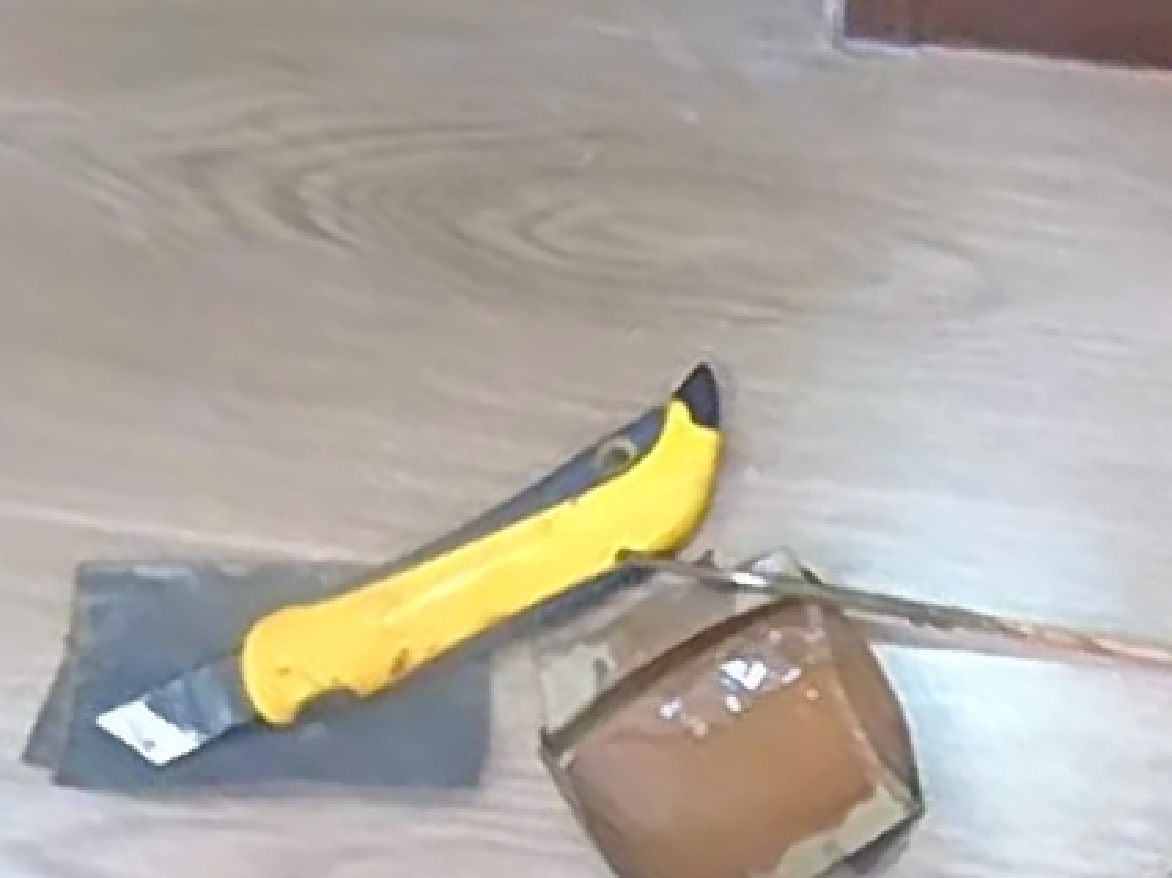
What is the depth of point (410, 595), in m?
0.507
